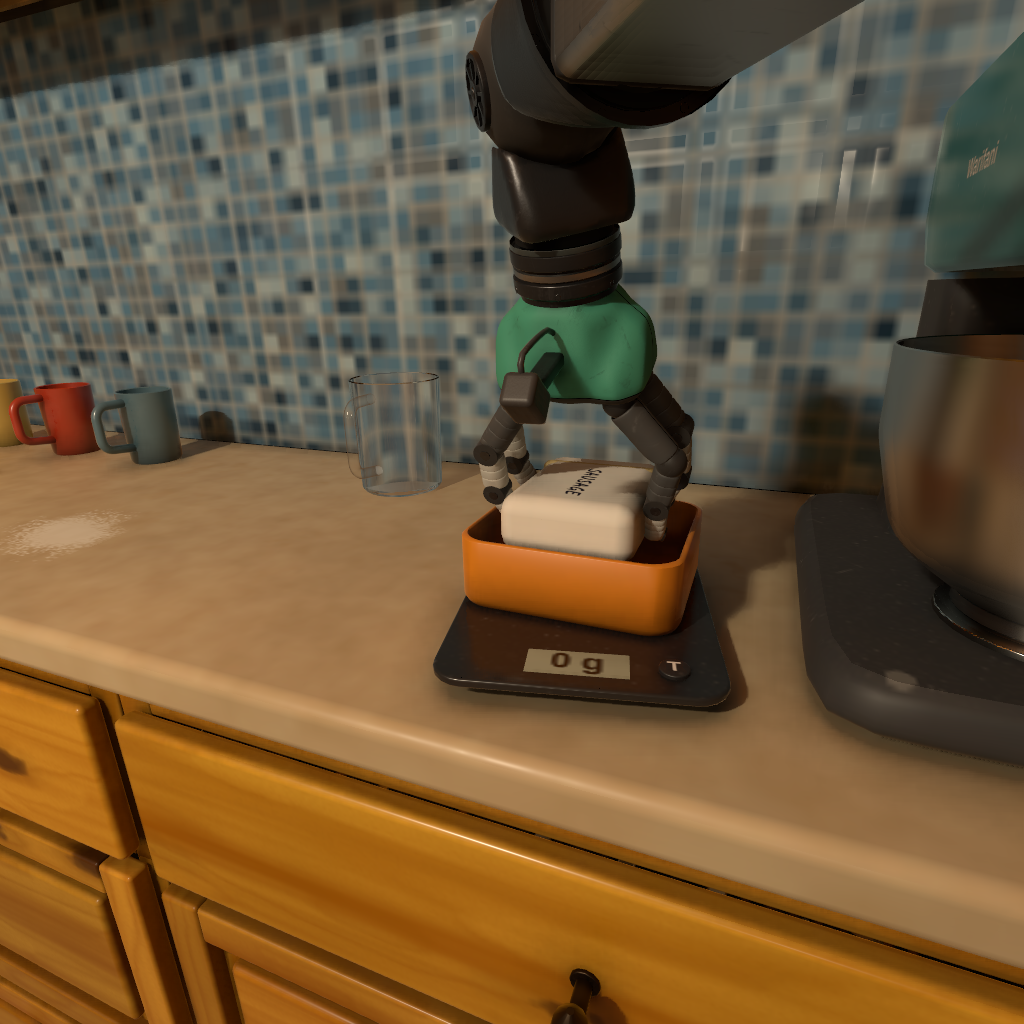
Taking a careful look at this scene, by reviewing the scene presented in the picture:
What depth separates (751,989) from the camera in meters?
0.304

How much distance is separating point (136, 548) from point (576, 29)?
58.2 cm

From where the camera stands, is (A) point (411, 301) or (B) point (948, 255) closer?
(B) point (948, 255)

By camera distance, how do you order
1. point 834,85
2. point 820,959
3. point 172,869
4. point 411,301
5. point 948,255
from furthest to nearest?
point 411,301 → point 834,85 → point 172,869 → point 948,255 → point 820,959

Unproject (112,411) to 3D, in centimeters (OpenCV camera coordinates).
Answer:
(-70.4, -17.7, 109.2)

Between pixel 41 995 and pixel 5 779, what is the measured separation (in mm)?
342

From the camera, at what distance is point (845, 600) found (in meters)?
0.389

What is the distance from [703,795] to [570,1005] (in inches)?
5.44

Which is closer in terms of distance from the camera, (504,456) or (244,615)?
(504,456)

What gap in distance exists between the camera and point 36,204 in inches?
39.50

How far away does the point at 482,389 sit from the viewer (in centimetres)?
81.4

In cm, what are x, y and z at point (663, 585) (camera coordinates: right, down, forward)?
(9.0, 4.4, 37.0)

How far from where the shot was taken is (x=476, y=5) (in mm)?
672

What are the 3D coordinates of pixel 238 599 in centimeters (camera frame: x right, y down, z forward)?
(-21.4, 6.8, 48.4)

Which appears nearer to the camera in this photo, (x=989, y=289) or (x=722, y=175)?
(x=989, y=289)

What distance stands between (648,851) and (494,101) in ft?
1.147

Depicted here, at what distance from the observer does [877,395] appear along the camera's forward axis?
0.649m

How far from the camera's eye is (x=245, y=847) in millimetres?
434

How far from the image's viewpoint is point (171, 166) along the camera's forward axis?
34.80 inches

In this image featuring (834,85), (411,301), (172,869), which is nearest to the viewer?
(172,869)

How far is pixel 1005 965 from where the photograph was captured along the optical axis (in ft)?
0.893

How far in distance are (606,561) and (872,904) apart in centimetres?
20.1

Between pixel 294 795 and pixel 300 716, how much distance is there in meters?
0.071
